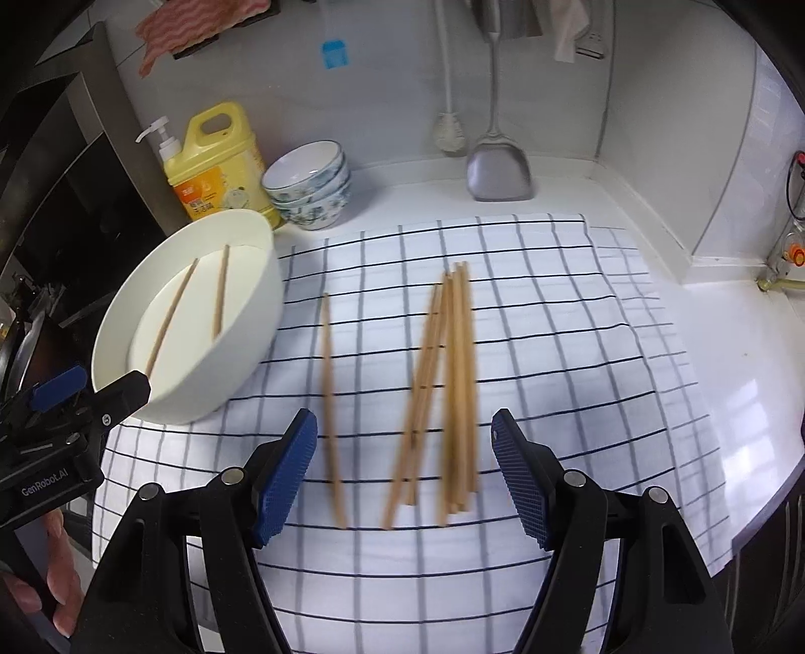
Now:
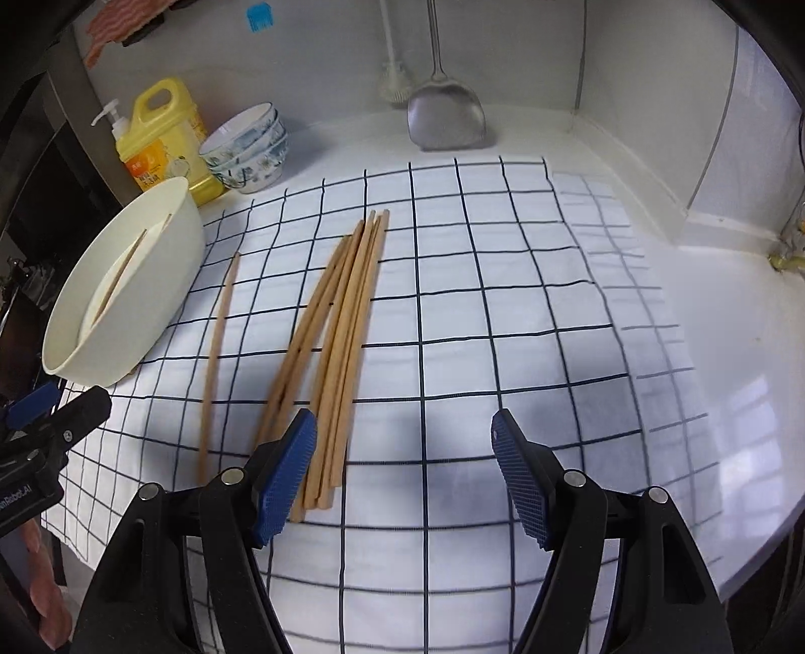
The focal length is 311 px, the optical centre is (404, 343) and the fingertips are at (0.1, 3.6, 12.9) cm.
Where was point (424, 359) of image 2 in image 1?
[523, 390]
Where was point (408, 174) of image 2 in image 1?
[478, 228]
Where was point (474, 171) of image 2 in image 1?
[531, 227]
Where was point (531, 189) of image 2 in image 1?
[576, 245]
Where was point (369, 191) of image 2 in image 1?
[446, 242]
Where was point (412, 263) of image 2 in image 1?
[499, 311]
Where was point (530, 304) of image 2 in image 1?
[588, 344]
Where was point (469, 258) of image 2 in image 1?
[541, 308]
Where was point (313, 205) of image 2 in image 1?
[394, 251]
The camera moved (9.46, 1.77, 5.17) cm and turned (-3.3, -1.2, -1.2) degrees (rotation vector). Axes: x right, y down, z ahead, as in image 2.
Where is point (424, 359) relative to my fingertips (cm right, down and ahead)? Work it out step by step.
Same point in image 1: (523, 390)
Lens distortion: too large to triangulate
Depth by eye ≈ 20.0 cm
Right of the camera = (x - centre x) × depth / focal length = (424 - 404) × 20.0 / 311 = 1.3 cm
Down from the camera = (y - centre y) × depth / focal length = (359 - 343) × 20.0 / 311 = 1.0 cm
Offset = (right, down, depth) - fingertips = (1.3, 1.0, 20.0) - (0.1, 3.6, 12.9) = (1.2, -2.6, 7.1) cm
Would closing now pinch that exact spot? no
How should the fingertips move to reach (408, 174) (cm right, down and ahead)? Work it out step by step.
Same point in image 1: (478, 228)
Lens distortion: too large to triangulate
Depth by eye ≈ 28.3 cm
Right of the camera ≈ 0.4 cm
Down from the camera ≈ -17.3 cm
Offset = (right, down, depth) - fingertips = (0.4, -17.3, 28.3) - (0.1, 3.6, 12.9) = (0.3, -20.9, 15.4) cm
Would closing now pinch that exact spot? no
